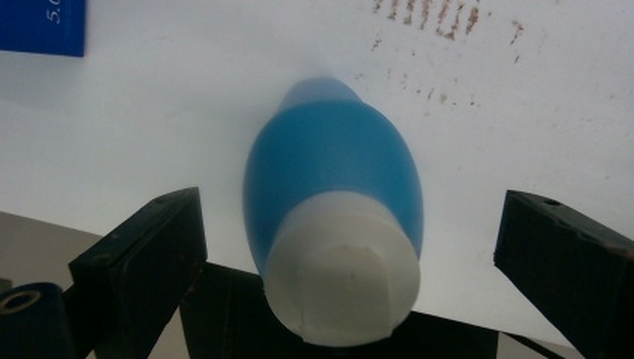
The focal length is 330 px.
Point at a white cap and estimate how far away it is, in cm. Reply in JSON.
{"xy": [341, 272], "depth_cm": 5.7}
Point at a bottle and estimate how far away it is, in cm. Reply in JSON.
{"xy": [334, 198], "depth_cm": 7.3}
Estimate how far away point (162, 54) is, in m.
0.226
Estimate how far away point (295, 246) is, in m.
0.062
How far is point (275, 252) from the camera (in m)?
0.066
